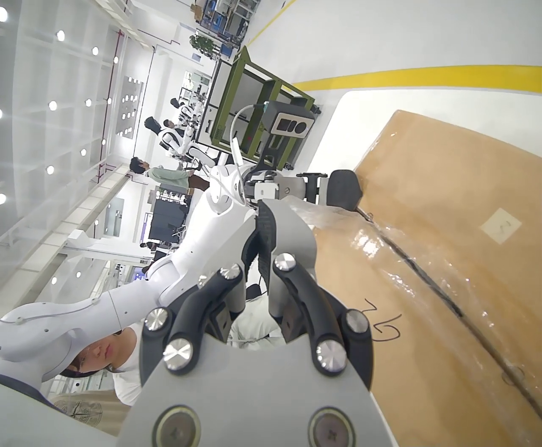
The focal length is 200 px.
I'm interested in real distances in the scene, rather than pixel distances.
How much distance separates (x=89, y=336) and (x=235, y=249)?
49.4 centimetres

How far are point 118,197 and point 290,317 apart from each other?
7262 millimetres

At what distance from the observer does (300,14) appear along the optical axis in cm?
229.4

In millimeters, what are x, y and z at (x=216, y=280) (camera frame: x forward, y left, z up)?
(80, 19, -26)

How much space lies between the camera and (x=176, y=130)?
293.4 centimetres

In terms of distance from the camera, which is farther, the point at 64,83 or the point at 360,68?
the point at 64,83

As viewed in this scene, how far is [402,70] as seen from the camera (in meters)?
1.037

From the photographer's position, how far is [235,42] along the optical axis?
4946 millimetres

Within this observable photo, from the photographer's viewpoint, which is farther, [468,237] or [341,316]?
[468,237]

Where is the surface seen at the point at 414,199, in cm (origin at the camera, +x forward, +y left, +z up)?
(18.6, -14.4, 1.5)

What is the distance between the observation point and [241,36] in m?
4.791

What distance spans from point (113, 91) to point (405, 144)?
7.855 metres

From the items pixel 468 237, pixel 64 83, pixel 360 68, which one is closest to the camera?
pixel 468 237

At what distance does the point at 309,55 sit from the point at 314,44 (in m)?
0.109

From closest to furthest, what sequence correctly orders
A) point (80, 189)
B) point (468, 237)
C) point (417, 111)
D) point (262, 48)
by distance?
1. point (468, 237)
2. point (417, 111)
3. point (262, 48)
4. point (80, 189)

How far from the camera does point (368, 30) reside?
4.262ft

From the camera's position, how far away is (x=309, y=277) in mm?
79

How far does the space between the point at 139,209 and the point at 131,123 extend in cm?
263.8

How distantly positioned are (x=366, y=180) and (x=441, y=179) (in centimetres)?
8.0

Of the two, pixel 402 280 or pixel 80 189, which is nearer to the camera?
pixel 402 280

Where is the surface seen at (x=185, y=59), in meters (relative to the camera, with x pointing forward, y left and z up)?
(5.569, 2.251, 4.447)

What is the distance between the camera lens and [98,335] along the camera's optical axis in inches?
15.35

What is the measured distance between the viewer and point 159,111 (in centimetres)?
589.5
